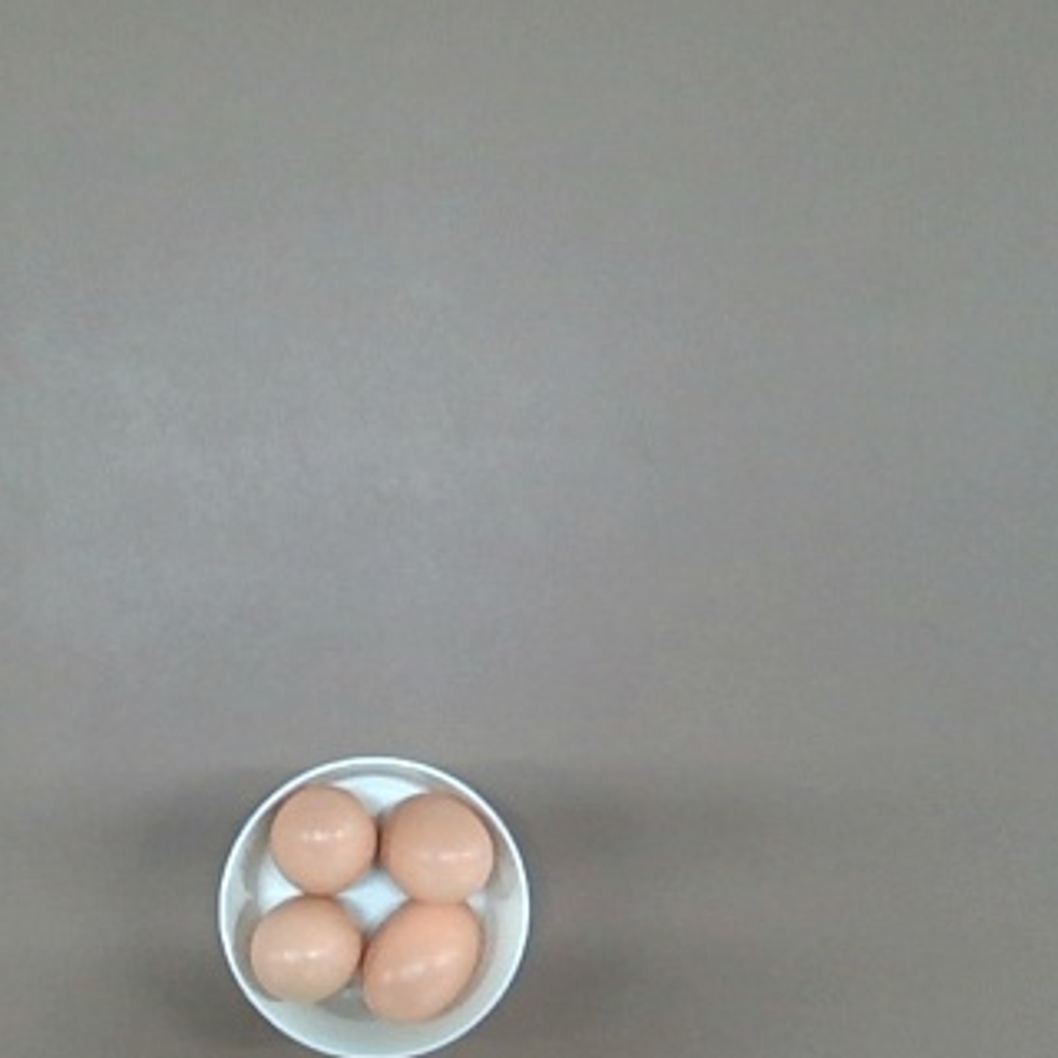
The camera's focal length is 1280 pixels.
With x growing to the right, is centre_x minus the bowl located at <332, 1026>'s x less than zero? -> no
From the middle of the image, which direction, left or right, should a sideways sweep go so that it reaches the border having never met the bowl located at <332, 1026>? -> right
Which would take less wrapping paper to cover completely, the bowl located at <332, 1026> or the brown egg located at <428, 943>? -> the brown egg
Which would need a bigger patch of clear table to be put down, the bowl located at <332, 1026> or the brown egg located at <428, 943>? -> the bowl
